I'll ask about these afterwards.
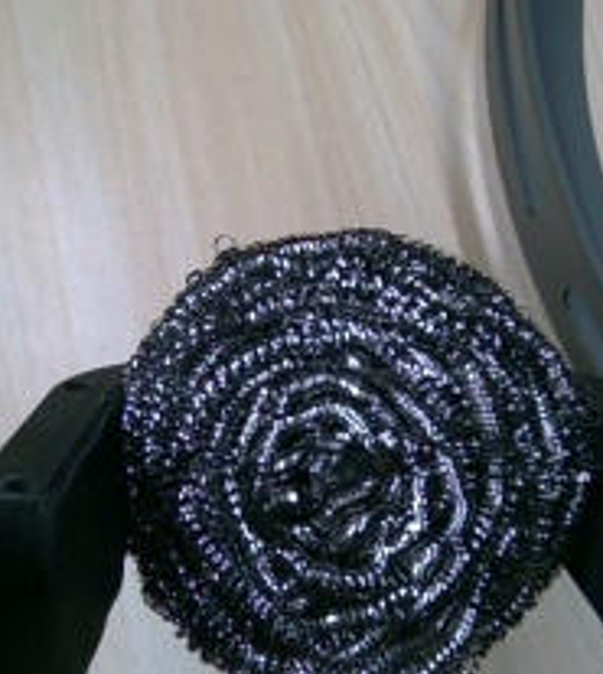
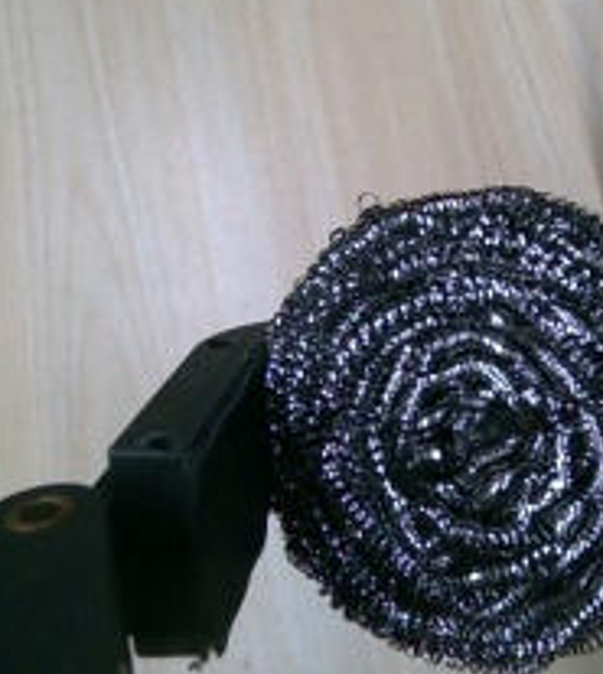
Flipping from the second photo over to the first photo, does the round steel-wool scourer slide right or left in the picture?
left
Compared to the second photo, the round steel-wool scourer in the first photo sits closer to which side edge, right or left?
left
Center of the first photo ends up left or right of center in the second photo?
right
